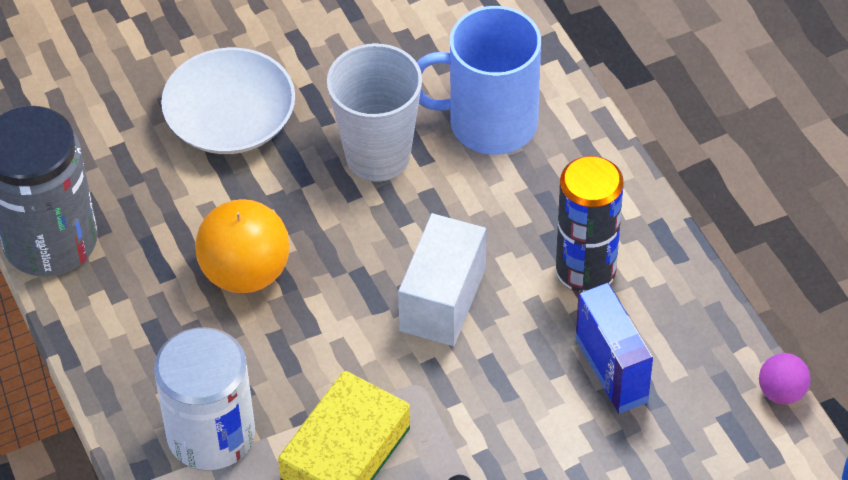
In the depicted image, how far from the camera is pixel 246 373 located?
198.0cm

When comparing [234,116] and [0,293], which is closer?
[234,116]

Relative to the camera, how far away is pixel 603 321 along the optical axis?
6.704 ft

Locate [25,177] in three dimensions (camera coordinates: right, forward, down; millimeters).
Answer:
(-331, 2049, -52)

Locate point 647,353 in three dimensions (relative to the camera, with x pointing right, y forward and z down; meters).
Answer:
(0.183, 2.024, 0.093)

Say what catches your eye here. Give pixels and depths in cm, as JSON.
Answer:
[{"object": "mug", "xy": [488, 97], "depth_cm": 217.2}]

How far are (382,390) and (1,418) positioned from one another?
114.0 cm

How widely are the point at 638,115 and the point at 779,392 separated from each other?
1.42m

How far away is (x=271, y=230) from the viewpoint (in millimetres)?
2108

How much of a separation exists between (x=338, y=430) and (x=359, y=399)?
0.03 meters

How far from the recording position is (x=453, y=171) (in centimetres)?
222.6

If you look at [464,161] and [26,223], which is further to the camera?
[464,161]

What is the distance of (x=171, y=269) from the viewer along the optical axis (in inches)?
85.31

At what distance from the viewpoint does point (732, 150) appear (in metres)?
3.40

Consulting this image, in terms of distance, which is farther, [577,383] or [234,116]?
[234,116]

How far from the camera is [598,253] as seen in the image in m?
2.09

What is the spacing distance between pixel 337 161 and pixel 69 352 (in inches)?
12.01

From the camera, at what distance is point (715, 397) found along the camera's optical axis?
2.08 m
